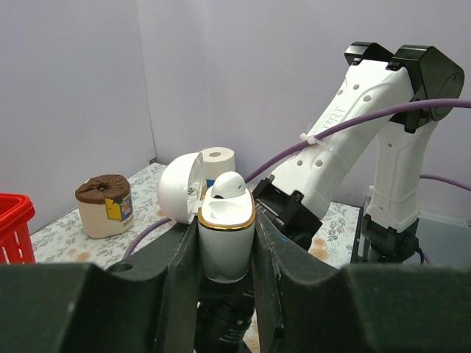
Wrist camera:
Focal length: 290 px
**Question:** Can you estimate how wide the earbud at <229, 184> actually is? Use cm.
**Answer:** 1.5

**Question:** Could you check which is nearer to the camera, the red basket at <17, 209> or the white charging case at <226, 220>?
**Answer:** white charging case

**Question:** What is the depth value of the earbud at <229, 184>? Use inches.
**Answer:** 5.1

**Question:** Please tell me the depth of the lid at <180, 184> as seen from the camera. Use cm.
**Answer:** 10.3

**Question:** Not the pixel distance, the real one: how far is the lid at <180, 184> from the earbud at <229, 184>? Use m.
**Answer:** 0.032

